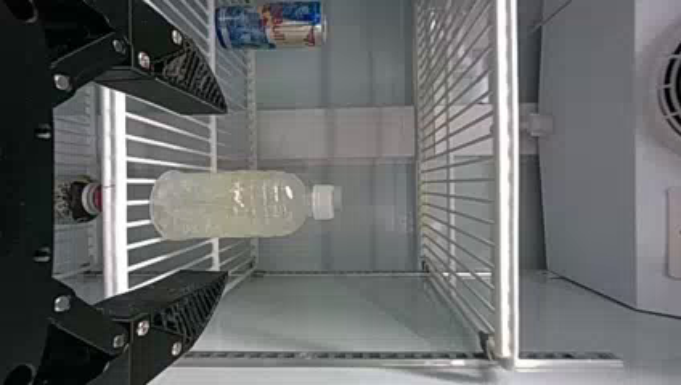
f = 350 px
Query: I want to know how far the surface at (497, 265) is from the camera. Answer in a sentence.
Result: From the viewpoint of this photo, the surface at (497, 265) is 24 cm away.
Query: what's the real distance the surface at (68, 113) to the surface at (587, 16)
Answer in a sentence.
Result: In the real scene, the surface at (68, 113) and the surface at (587, 16) are separated by 78 cm, point to point.
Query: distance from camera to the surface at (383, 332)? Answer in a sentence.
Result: Measured from the camera, the surface at (383, 332) is 34 cm away.
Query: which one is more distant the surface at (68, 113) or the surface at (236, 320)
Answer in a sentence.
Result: Comparing the surface at (68, 113) with the surface at (236, 320), the object at greater depth is the surface at (68, 113).
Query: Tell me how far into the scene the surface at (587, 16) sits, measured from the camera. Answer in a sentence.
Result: From where the picture was taken, the surface at (587, 16) is about 44 cm away.
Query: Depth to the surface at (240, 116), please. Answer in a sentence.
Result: Along the camera's viewing axis, the surface at (240, 116) is 58 cm out.
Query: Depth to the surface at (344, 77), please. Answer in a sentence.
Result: The surface at (344, 77) lies at roughly 59 cm from the camera.
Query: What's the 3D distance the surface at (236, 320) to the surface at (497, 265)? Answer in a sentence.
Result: From the surface at (236, 320) to the surface at (497, 265) it is 28 cm.
